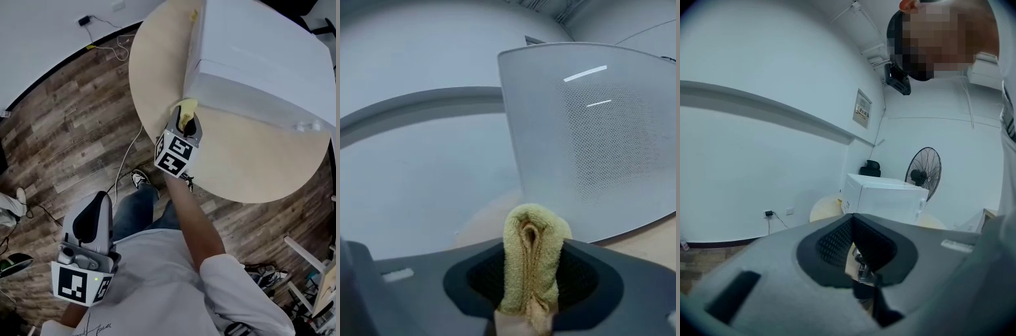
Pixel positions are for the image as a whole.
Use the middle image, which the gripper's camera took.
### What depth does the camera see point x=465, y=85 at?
0.825 m

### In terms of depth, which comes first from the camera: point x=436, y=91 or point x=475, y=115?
point x=436, y=91

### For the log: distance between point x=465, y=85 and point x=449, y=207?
0.894 m

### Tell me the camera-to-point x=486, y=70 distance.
0.875 m

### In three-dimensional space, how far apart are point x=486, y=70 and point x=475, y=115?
0.373 m

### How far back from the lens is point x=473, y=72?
0.844 m

